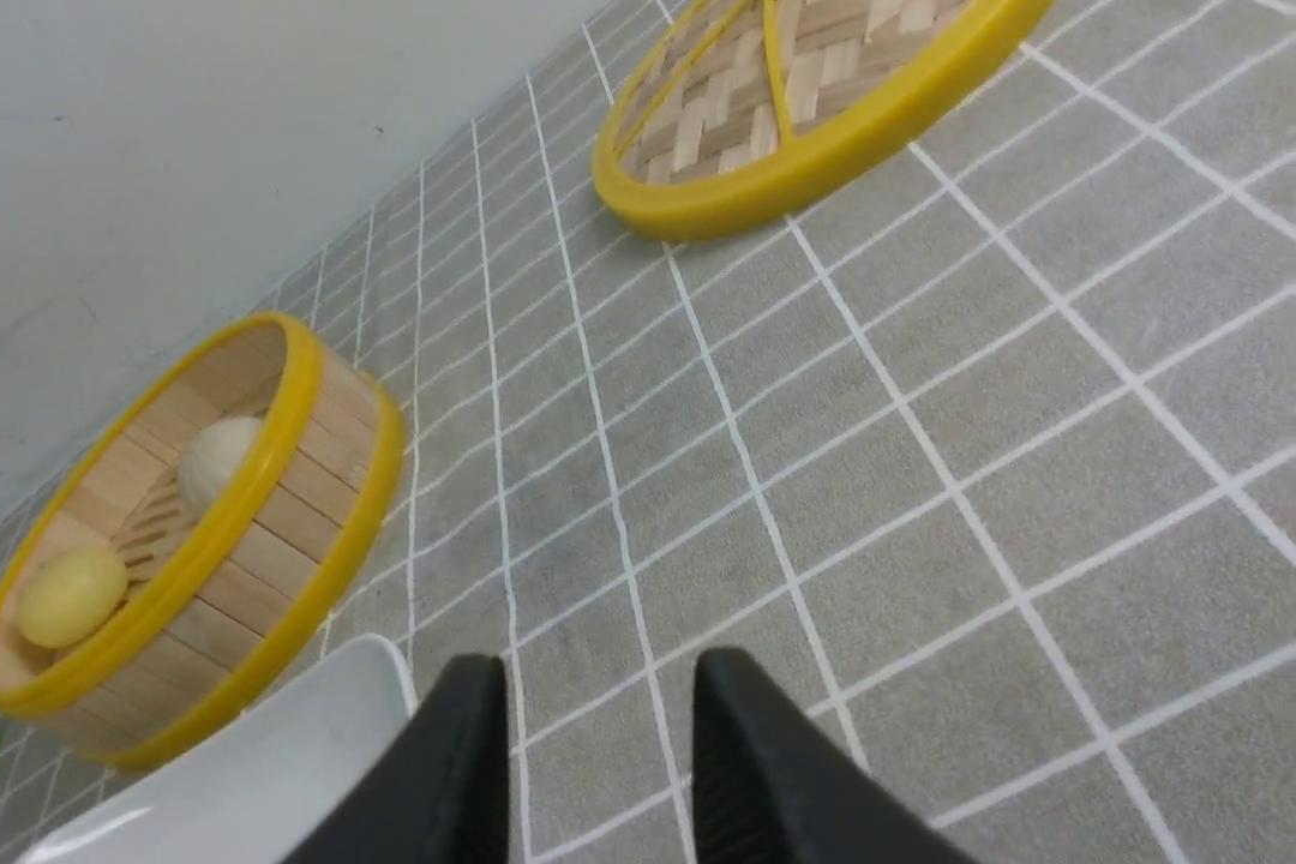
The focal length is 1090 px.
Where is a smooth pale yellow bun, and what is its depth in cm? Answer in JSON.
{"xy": [72, 592], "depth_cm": 53.9}
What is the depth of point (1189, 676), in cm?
21.2
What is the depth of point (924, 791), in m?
0.23
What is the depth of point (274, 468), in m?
0.44
